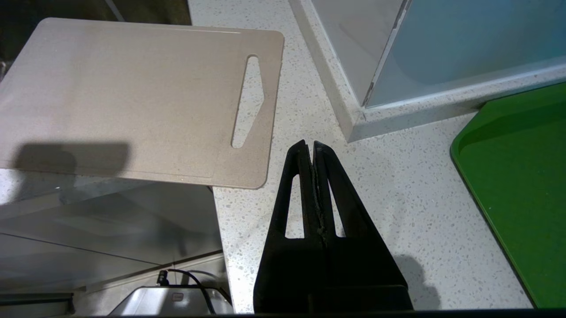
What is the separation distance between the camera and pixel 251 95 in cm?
46.2

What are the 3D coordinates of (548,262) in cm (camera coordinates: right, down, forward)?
(37.0, 14.4, 38.5)

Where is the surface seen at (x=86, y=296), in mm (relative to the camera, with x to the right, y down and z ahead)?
(-743, 520, 1054)

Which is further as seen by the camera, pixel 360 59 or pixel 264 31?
pixel 264 31

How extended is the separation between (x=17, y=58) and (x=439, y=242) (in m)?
0.73

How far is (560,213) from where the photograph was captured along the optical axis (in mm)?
416

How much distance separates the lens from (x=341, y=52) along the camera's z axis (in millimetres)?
413

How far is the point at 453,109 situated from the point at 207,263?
3.398 ft

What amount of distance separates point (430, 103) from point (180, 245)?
0.76m

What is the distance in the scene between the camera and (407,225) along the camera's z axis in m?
0.40

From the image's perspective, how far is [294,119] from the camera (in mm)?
452

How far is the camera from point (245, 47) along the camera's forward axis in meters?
0.50

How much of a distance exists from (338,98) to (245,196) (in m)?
0.20

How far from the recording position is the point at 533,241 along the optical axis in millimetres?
396

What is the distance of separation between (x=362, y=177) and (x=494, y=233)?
207 millimetres

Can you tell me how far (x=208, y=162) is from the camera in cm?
41.3

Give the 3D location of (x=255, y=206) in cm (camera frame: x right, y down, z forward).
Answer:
(-3.8, 6.6, 39.3)

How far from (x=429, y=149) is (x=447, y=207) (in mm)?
96

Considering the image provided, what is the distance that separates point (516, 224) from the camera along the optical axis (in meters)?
0.41
